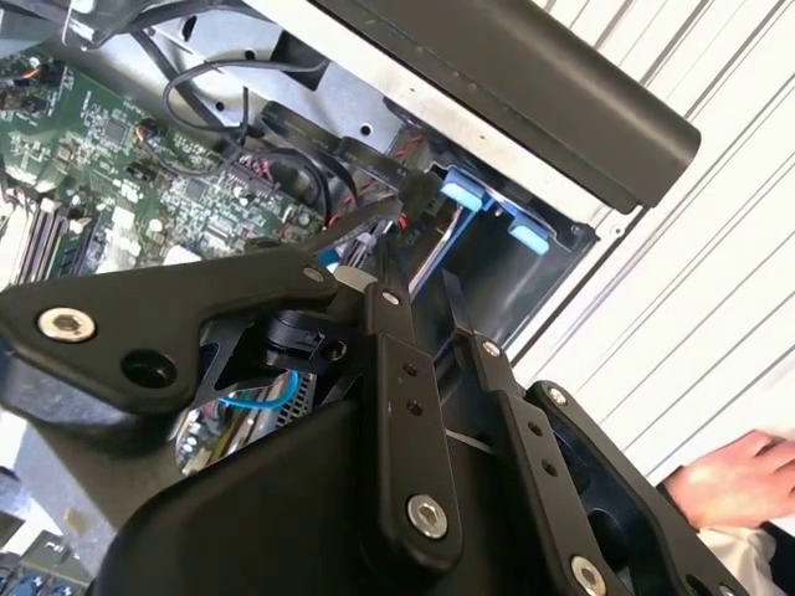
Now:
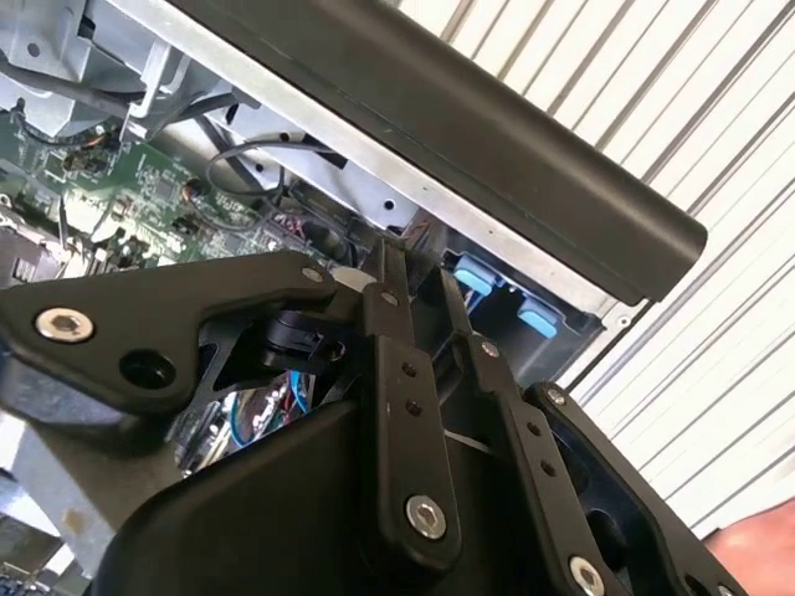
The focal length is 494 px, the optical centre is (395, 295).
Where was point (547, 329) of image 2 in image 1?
[538, 245]
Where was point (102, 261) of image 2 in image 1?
[49, 213]
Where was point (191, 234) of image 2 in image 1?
[149, 180]
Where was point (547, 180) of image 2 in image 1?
[541, 77]
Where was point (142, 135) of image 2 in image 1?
[88, 37]
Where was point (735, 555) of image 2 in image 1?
[697, 491]
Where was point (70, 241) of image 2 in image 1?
[10, 193]
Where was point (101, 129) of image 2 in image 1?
[36, 62]
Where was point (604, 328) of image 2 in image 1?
[597, 239]
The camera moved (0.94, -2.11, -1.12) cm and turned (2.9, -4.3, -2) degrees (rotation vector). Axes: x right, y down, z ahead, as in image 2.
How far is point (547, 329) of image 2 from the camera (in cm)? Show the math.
In image 1: (538, 245)
Lens distortion: small
Without the rotation = (538, 245) rotated by (-2.9, 4.3, 2) degrees = (580, 275)
Disparity in y = 275 − 329 = -54 px
Pixels from centre = 275 − 295 = -20 px
Depth = (focal length × move down − pixels from centre × move ahead) / disparity = (494 × (-2.11) − (-20) × (-1.12)) / (-54) = (-1042.34 − 22.4) / (-54) = -1064.74 / (-54) = 19.7 cm
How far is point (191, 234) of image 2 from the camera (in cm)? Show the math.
In image 1: (149, 180)
Lens distortion: small
Without the rotation = (149, 180) rotated by (-2.9, 4.3, 2) degrees = (199, 202)
Disparity in y = 202 − 234 = -32 px
Pixels from centre = 202 − 295 = -93 px
Depth = (focal length × move down − pixels from centre × move ahead) / disparity = (494 × (-2.11) − (-93) × (-1.12)) / (-32) = (-1042.34 − 104.16) / (-32) = -1146.5 / (-32) = 35.8 cm
